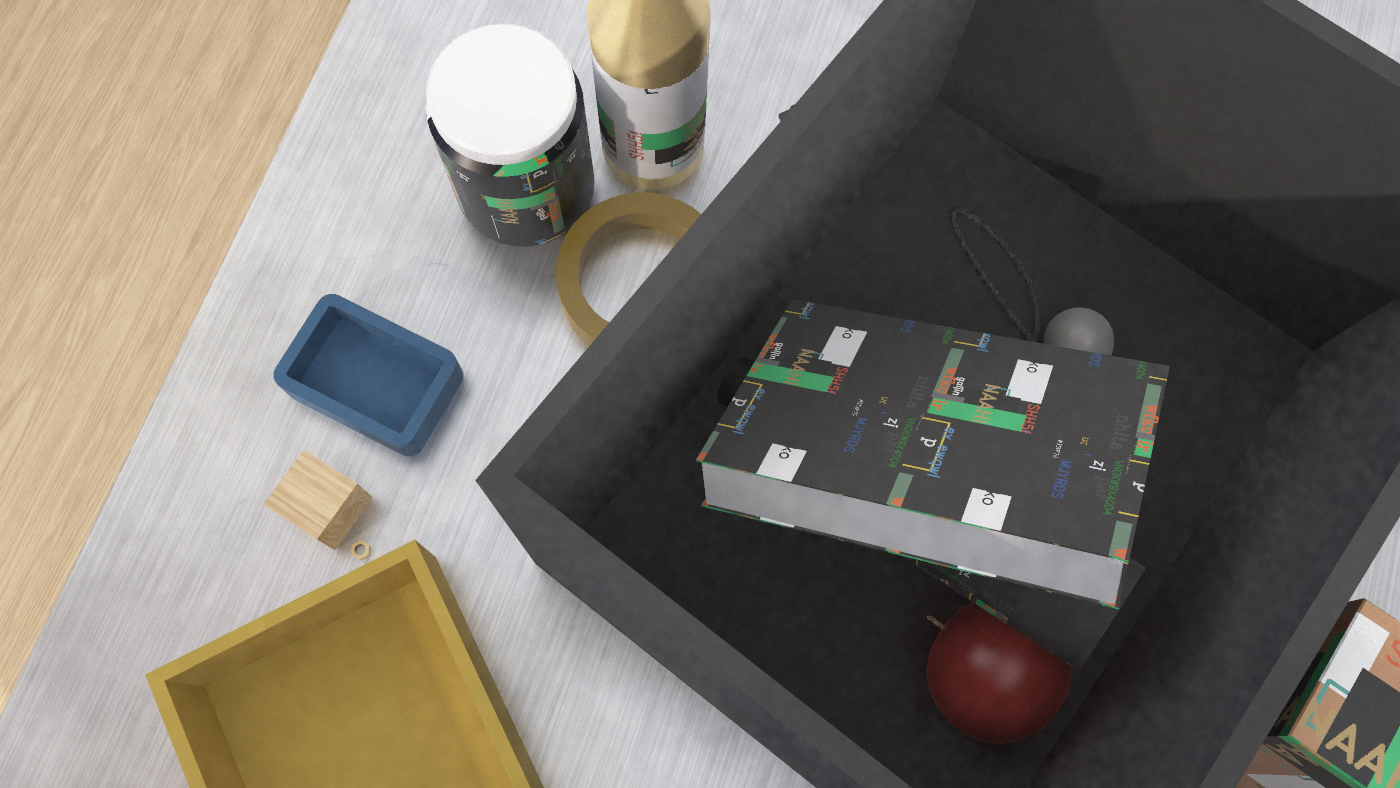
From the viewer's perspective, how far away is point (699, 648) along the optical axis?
461 millimetres

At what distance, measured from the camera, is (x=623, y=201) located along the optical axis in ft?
2.389

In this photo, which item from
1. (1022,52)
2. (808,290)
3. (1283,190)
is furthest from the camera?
(808,290)

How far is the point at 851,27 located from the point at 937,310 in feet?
0.672

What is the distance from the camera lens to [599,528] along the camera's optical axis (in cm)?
69.2

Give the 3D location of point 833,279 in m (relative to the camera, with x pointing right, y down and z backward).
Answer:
(0.082, -0.070, -0.739)

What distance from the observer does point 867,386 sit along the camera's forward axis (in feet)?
1.943

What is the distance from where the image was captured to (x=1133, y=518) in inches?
20.15

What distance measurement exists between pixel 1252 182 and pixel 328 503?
1.740 feet

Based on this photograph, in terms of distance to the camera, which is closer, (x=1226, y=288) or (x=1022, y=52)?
(x=1022, y=52)

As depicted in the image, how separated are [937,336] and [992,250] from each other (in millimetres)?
155

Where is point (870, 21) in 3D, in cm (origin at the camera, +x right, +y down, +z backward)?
(7.7, -16.8, -54.2)

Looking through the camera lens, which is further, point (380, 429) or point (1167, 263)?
point (1167, 263)

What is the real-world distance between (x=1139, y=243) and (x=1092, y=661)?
0.261 meters

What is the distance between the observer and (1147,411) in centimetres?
56.1

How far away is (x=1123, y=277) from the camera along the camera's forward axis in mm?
744

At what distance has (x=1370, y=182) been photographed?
59.4cm
